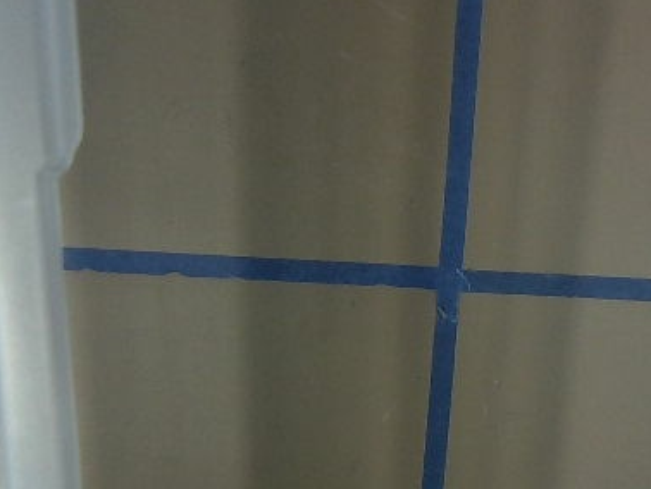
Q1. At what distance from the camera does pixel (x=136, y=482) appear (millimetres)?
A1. 366 millimetres

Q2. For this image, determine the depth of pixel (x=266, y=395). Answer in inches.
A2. 13.9 inches

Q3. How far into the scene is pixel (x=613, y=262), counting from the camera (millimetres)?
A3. 328 millimetres

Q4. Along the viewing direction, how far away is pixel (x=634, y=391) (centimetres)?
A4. 34.0 centimetres

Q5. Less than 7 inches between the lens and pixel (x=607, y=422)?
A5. No

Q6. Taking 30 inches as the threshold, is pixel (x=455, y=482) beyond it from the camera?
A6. No

